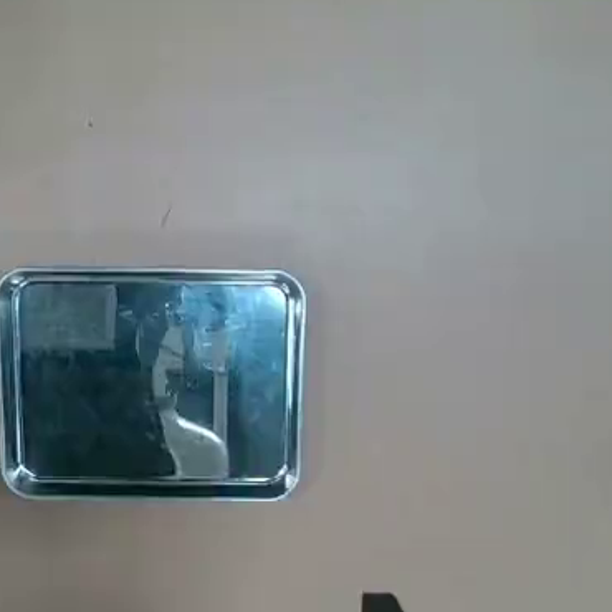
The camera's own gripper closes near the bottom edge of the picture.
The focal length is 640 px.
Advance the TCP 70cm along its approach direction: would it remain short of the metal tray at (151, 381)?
no
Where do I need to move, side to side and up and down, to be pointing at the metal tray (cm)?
left by 4.9cm and up by 0.1cm
